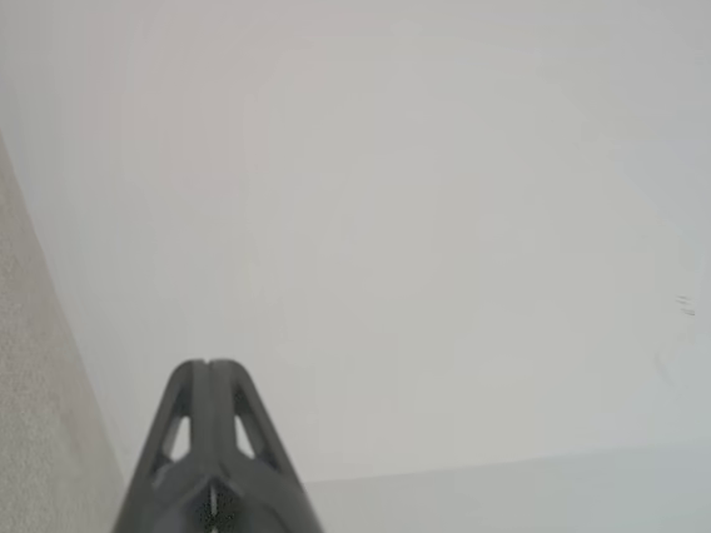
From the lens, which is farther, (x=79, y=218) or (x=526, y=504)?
(x=526, y=504)

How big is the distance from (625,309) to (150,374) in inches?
19.40

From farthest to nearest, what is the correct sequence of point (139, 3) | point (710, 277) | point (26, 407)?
point (710, 277) > point (139, 3) > point (26, 407)

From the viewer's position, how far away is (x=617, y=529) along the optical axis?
88.6 centimetres

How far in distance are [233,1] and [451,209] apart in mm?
264

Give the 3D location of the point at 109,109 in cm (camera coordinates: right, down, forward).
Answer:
(-21.2, -13.8, 50.5)

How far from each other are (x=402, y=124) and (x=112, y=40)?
0.252m

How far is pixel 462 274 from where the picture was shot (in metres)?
0.633

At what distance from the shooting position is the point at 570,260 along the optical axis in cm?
63.5

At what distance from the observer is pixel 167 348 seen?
2.112 feet

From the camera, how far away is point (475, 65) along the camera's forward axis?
523 mm

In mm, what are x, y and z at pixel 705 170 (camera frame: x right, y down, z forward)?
(288, -81, 594)

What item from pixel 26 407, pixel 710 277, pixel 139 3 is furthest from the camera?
pixel 710 277

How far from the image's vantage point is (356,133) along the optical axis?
0.545 m

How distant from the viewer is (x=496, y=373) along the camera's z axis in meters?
0.707

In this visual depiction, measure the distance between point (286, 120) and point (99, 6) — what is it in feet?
0.584

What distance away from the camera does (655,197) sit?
23.79 inches

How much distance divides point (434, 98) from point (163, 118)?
0.748 ft

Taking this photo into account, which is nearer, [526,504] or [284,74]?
[284,74]

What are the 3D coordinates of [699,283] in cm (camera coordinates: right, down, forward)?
(31.8, 1.7, 66.4)

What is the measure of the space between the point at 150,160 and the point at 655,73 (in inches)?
16.27

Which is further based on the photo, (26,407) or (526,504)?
(526,504)

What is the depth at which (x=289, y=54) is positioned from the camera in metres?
0.504
